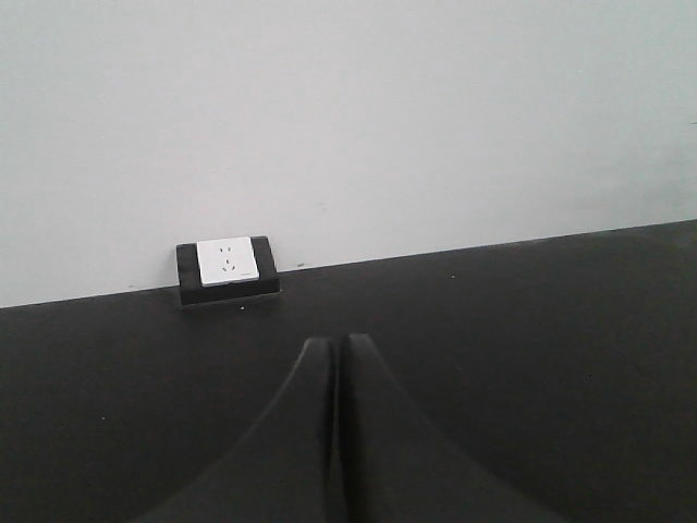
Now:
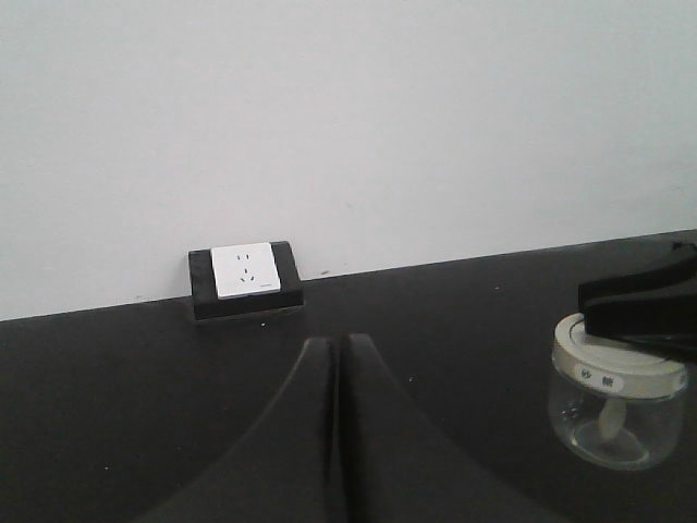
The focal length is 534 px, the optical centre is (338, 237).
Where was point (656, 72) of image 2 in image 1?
[601, 83]
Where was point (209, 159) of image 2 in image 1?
[194, 161]
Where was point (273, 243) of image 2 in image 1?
[253, 237]
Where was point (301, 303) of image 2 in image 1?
[277, 290]
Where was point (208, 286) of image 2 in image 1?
[193, 275]
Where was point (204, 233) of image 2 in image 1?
[190, 228]
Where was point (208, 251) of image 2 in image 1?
[194, 244]
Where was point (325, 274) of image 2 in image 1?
[300, 266]
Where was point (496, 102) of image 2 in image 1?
[454, 111]
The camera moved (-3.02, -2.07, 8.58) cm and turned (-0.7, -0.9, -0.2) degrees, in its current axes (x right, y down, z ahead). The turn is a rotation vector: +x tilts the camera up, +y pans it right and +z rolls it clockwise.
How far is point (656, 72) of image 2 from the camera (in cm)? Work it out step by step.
Same point in image 1: (601, 83)
Lens distortion: small
With the camera's turn undone = (601, 83) rotated by (0.7, 0.9, 0.2) degrees = (613, 76)
Shift in x = 613 - 656 = -43 px
Pixels from centre = 613 - 338 = 275 px
Depth = (focal length × move right - pixels from centre × move ahead) / shift = (534 × (-3.02) - 275 × 8.58) / (-43) = (-1612.68 - 2359.5) / (-43) = -3972.18 / (-43) = 92.4 cm
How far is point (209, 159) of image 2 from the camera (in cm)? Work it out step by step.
Same point in image 1: (194, 161)
Lens distortion: small
With the camera's turn undone = (194, 161) rotated by (0.7, 0.9, 0.2) degrees = (203, 154)
Shift in x = 203 - 209 = -6 px, too small to triangulate
Depth ≈ 75.1 cm
